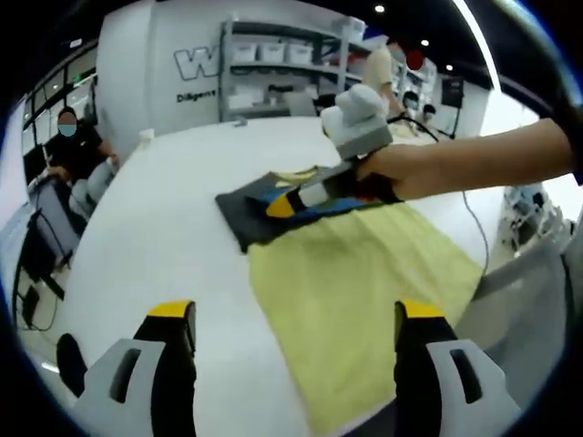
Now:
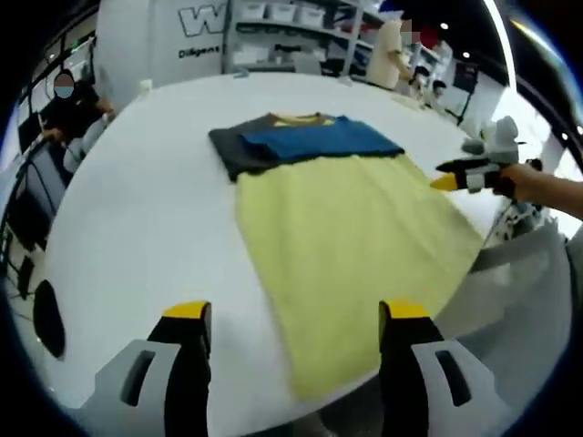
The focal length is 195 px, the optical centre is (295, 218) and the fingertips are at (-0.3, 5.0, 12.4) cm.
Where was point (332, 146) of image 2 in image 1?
[333, 203]
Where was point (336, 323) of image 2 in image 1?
[348, 367]
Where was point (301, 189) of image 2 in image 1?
[307, 253]
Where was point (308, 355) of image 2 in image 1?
[325, 396]
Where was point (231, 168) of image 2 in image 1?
[241, 239]
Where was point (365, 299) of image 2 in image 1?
[373, 342]
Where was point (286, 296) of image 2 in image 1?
[301, 355]
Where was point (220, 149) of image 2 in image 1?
[228, 217]
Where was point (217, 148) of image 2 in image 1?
[225, 216]
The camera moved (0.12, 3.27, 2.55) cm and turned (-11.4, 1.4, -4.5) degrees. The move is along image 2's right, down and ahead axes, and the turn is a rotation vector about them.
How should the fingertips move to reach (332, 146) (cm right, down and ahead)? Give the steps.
Match in image 1: (333, 203)
Lens distortion: too large to triangulate
Depth by eye ≈ 30.9 cm
Right of the camera ≈ 6.3 cm
Down from the camera ≈ -12.3 cm
Offset = (right, down, depth) - fingertips = (6.3, -12.3, 30.9) - (-0.3, 5.0, 12.4) = (6.6, -17.3, 18.5) cm
Between the fingers? no
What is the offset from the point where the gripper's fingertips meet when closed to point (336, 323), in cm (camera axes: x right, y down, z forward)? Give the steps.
Match in image 1: (348, 367)
Lens distortion: too large to triangulate
Depth by eye ≈ 14.2 cm
Right of the camera ≈ 3.4 cm
Down from the camera ≈ 8.7 cm
Offset = (right, down, depth) - fingertips = (3.4, 8.7, 14.2) - (-0.3, 5.0, 12.4) = (3.7, 3.7, 1.8) cm
Between the fingers? no
